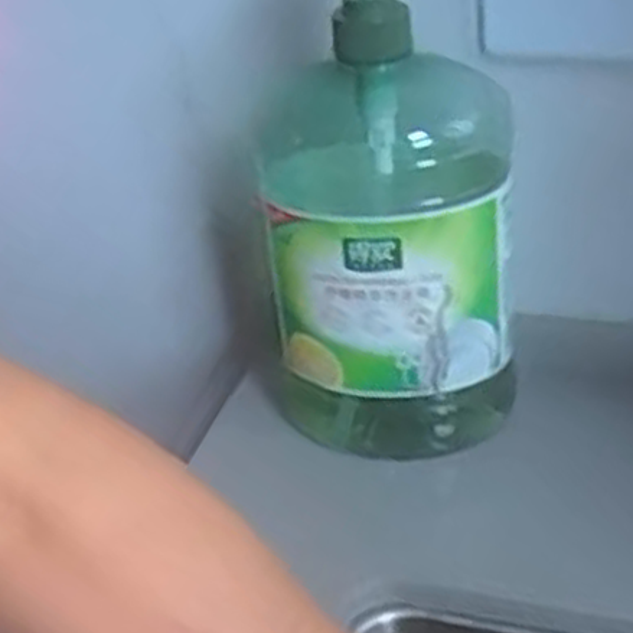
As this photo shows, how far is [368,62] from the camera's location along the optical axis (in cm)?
47.0

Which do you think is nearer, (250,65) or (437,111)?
(437,111)

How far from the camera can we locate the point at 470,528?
0.596m

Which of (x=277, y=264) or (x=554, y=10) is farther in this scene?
(x=554, y=10)

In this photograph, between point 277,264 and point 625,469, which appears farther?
point 625,469

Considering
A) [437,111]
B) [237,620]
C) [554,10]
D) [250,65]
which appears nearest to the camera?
[237,620]

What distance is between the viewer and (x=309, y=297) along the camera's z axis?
0.521m

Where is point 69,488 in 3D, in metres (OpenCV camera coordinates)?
(-0.076, 0.053, 0.333)

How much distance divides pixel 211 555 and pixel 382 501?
11.03 inches

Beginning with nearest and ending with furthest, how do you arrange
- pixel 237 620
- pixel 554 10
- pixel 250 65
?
pixel 237 620
pixel 250 65
pixel 554 10

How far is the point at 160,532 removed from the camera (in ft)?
1.090

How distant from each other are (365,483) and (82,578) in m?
0.294

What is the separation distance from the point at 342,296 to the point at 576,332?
0.162 meters

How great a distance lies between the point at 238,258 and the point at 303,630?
32.7 centimetres

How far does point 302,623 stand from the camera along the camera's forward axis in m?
0.327

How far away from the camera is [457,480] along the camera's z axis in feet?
1.971

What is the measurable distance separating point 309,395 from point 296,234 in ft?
0.418

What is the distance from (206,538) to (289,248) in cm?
20.7

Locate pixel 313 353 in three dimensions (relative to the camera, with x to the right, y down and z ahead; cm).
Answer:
(-0.1, 1.9, 54.0)

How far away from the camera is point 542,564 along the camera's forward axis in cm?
57.9

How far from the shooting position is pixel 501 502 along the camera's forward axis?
0.594 m

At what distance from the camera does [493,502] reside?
0.595m

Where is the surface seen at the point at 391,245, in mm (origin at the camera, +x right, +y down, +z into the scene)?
(34, -33, 488)
